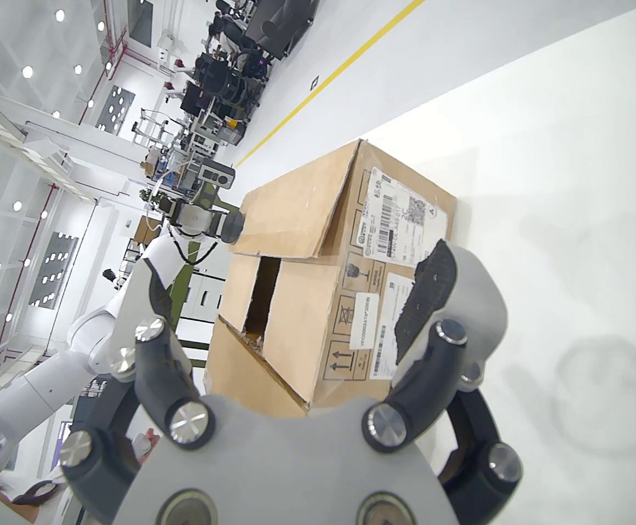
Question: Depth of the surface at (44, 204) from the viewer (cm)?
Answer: Roughly 476.4 cm

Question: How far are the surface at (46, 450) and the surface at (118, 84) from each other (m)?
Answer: Roughly 7.002 m

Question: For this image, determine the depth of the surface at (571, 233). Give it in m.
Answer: Roughly 0.219 m

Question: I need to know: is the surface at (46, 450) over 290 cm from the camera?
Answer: Yes

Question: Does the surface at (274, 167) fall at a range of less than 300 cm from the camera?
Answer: Yes

